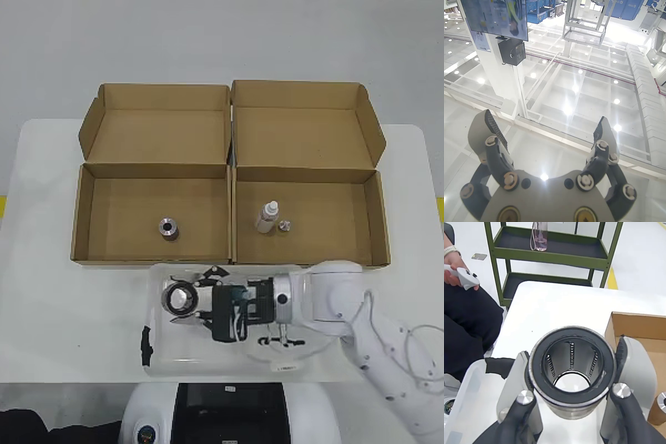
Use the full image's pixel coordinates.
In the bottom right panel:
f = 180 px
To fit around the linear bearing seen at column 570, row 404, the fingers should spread 5 centimetres.
